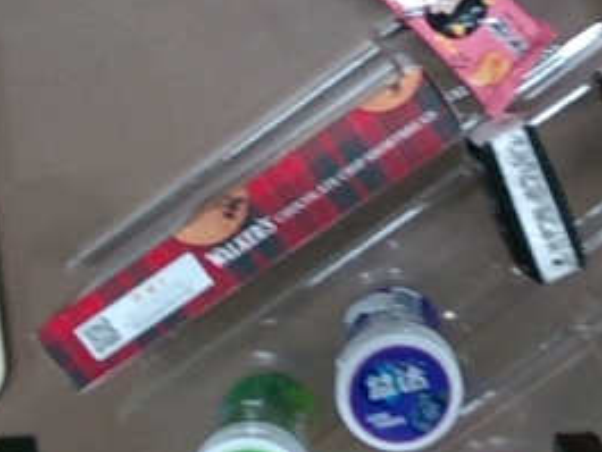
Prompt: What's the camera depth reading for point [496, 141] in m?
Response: roughly 0.385 m

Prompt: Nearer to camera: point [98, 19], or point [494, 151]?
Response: point [494, 151]

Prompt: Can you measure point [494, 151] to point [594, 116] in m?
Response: roughly 0.163 m

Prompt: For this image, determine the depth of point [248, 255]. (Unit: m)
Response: roughly 0.439 m

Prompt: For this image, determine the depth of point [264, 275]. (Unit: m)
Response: roughly 0.536 m

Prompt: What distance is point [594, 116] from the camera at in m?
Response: roughly 0.517 m

